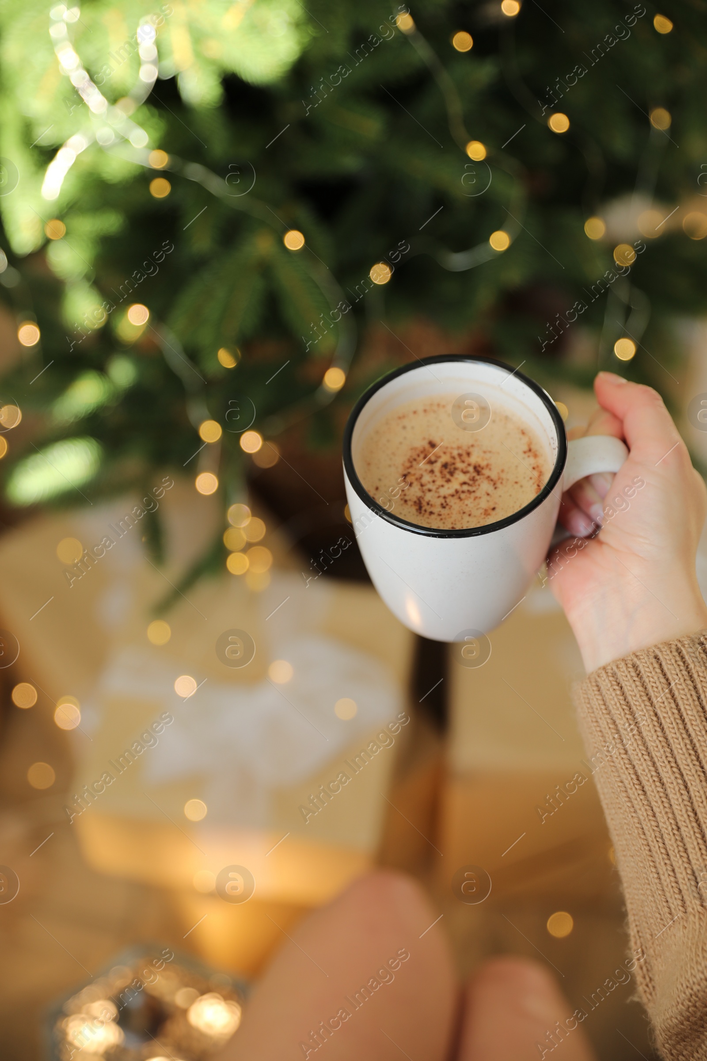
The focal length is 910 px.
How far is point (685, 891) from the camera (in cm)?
35.5
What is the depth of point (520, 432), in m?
0.38
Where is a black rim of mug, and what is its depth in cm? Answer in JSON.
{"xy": [464, 529], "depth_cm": 32.8}
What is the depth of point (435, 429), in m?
0.38
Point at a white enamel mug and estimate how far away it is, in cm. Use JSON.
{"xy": [469, 556], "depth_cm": 33.8}
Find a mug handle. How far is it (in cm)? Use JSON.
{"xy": [588, 465], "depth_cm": 35.5}
